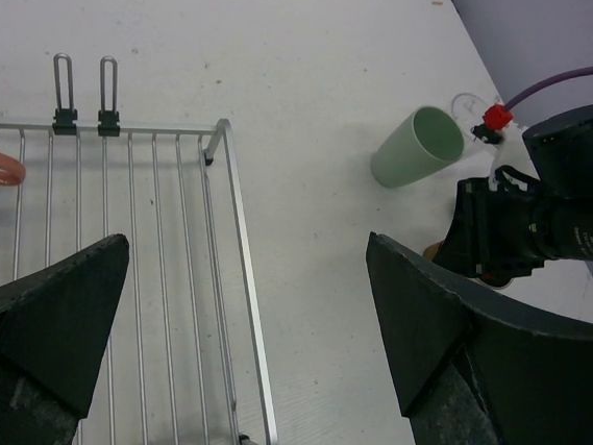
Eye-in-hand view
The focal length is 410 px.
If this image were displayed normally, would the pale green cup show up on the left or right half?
right
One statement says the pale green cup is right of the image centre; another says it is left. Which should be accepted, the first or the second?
the first
